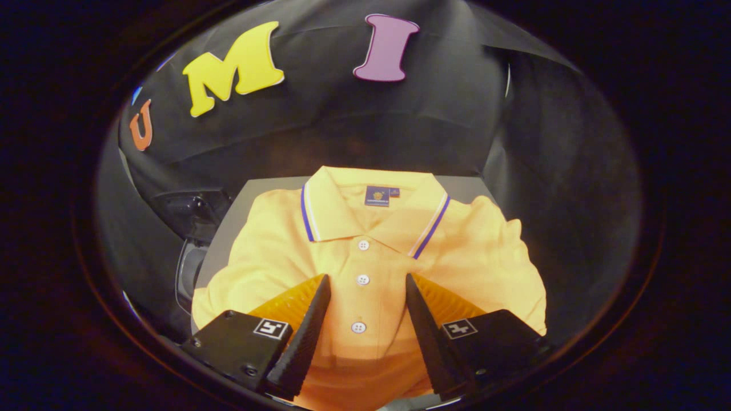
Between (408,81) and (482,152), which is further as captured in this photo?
(482,152)

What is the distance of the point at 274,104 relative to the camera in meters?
0.386

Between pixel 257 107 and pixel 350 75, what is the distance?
0.282 metres

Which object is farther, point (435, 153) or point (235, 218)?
point (435, 153)

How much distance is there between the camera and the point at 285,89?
1.158ft

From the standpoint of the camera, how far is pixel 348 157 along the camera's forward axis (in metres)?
0.584

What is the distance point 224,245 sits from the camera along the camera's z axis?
17.7cm

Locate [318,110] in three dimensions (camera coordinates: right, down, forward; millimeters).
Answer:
(-146, -314, 434)

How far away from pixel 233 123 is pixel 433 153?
0.674m

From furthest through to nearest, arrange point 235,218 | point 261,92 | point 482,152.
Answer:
point 482,152 → point 261,92 → point 235,218

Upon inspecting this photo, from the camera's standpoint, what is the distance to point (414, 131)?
510mm

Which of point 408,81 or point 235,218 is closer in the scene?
point 235,218

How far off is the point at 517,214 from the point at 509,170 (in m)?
0.156

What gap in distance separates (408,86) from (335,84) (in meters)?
0.197

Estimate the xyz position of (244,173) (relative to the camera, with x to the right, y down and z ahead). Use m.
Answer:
(-0.475, -0.146, 0.563)

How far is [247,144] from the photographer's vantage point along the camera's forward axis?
469mm

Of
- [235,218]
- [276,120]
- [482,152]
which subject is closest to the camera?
[235,218]

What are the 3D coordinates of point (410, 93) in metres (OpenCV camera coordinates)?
(0.110, -0.365, 0.407)

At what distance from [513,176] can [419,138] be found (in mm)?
329

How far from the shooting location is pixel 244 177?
57.8 centimetres

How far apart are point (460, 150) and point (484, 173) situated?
12.6cm

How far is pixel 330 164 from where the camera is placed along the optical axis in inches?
23.62

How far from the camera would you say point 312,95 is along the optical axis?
38.9 centimetres
